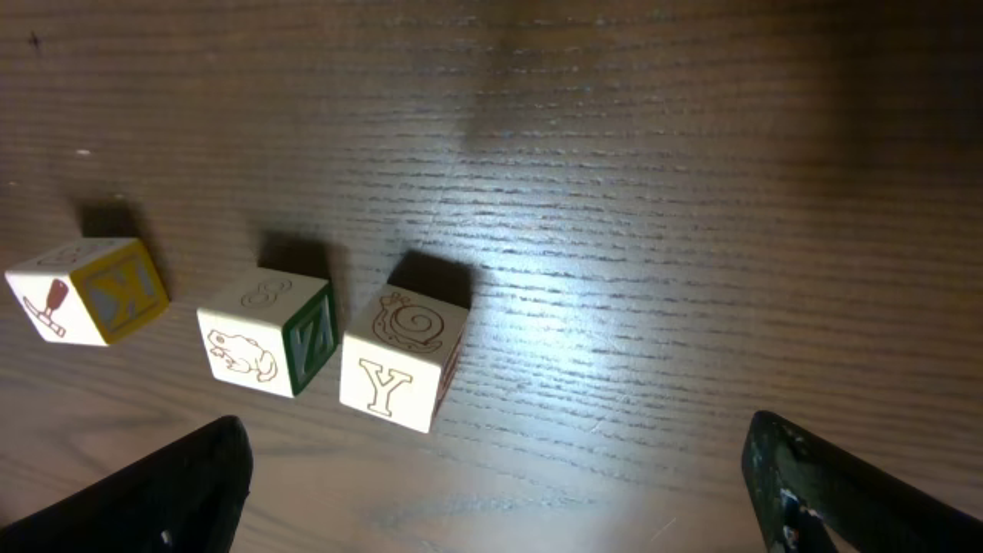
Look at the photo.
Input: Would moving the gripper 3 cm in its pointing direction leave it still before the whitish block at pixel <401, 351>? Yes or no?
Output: Yes
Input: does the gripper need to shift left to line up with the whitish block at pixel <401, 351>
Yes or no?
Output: Yes
